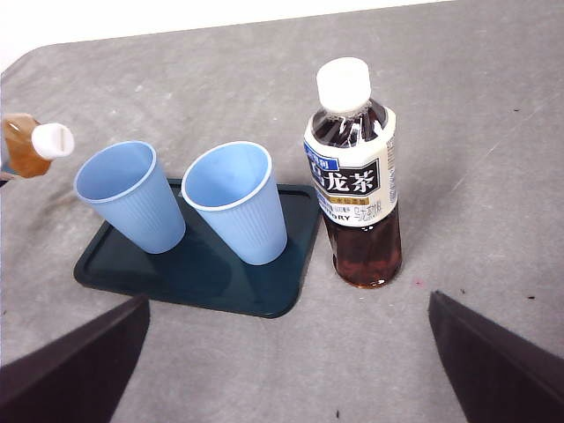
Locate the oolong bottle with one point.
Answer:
(355, 176)
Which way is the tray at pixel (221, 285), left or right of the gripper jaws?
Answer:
left
